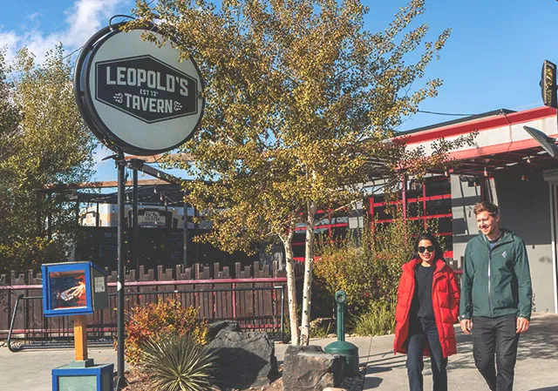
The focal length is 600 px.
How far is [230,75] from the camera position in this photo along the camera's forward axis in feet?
24.2

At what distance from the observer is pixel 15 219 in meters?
16.2

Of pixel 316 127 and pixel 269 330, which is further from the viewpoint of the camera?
pixel 269 330

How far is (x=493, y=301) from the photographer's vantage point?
5031 millimetres

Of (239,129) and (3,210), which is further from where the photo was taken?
(3,210)

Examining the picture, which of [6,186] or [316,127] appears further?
[6,186]

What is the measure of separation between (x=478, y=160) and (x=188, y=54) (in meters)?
6.79

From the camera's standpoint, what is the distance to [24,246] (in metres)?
15.4

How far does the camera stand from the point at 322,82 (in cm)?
720

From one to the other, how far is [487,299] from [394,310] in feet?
18.9

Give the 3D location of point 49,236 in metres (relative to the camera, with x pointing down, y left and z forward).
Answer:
(1.24, 6.93, 18.14)

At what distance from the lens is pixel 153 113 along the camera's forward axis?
24.7ft

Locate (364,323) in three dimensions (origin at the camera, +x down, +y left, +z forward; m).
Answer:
(2.24, -1.49, 10.51)

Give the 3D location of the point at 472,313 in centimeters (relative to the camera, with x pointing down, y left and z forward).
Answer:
(104, -169, 527)

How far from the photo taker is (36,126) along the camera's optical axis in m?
19.8

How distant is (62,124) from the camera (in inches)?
782

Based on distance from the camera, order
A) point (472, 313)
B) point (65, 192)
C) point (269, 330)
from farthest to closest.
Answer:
point (65, 192), point (269, 330), point (472, 313)

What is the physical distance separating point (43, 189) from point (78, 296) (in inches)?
525

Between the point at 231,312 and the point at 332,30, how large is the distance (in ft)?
18.9

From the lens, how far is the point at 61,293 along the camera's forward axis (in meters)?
5.85

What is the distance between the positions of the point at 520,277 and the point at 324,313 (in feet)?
23.9

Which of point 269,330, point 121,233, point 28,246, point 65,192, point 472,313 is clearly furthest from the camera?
point 65,192

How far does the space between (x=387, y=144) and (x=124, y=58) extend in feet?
11.4
